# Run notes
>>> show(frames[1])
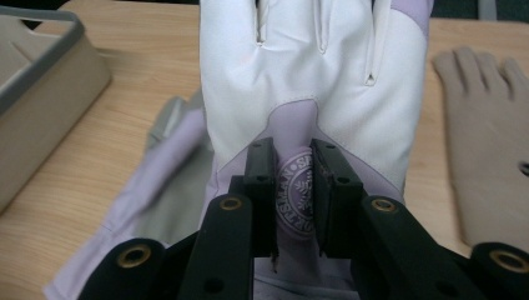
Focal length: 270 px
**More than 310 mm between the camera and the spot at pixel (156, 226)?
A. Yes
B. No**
B. No

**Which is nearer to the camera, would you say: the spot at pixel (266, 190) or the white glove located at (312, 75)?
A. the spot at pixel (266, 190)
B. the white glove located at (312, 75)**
A. the spot at pixel (266, 190)

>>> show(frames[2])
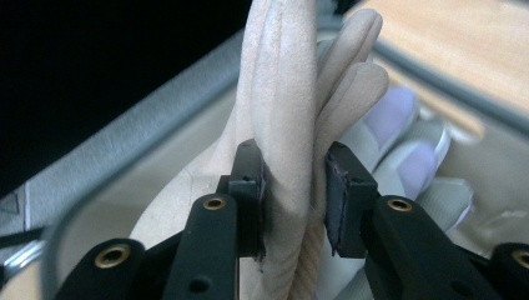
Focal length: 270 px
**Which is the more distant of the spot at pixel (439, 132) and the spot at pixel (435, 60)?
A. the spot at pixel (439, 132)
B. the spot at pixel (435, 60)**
B. the spot at pixel (435, 60)

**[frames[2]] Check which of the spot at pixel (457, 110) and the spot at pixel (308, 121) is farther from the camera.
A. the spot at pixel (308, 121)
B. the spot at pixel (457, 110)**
B. the spot at pixel (457, 110)

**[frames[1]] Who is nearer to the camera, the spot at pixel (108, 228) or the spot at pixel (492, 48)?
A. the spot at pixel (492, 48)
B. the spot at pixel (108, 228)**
B. the spot at pixel (108, 228)

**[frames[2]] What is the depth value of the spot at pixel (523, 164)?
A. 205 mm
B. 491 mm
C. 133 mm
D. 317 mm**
C. 133 mm

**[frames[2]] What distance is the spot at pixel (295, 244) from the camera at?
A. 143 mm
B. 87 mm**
B. 87 mm

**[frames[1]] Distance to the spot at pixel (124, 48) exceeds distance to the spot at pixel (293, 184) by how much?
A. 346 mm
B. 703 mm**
A. 346 mm

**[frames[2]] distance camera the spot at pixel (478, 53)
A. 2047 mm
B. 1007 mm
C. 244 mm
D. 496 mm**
C. 244 mm

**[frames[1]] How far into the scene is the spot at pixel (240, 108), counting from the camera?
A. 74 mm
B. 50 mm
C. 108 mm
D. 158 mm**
C. 108 mm

